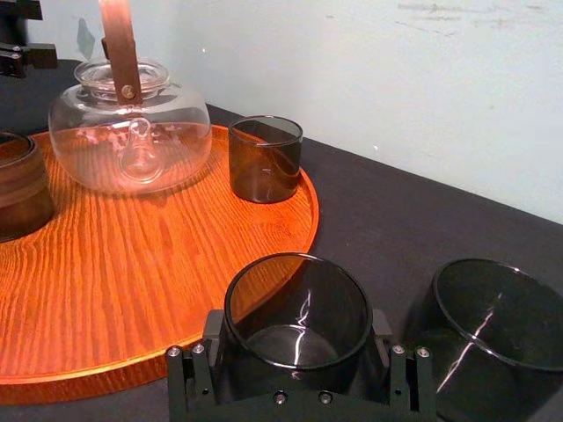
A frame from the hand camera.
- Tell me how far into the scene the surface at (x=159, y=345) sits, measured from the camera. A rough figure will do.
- Around 190 mm
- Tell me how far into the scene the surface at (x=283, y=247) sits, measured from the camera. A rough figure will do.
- Around 265 mm
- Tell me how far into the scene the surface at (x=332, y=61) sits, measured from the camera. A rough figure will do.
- Around 402 mm
